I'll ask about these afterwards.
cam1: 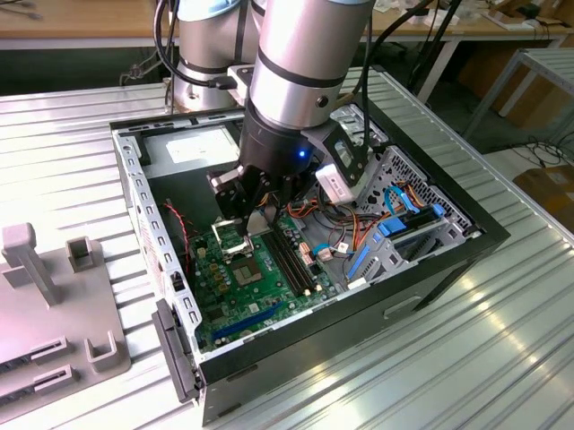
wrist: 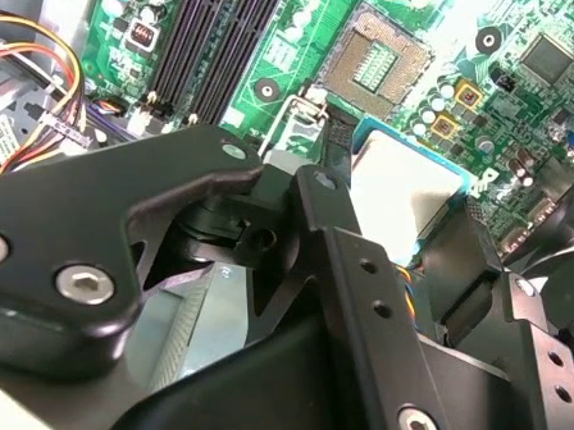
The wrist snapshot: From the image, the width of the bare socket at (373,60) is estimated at 40mm.
